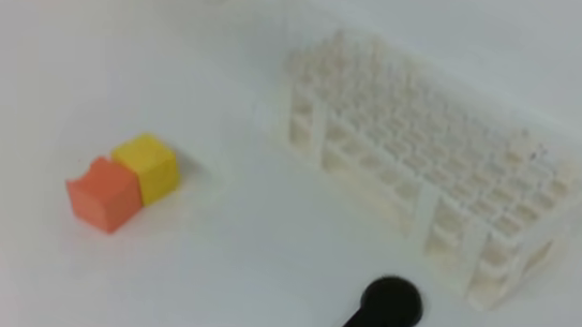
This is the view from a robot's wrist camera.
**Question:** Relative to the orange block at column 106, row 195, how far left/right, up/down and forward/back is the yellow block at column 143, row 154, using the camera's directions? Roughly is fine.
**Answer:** 17 mm right, then 33 mm up, then 32 mm forward

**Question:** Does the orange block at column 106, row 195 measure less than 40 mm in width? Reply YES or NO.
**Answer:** NO

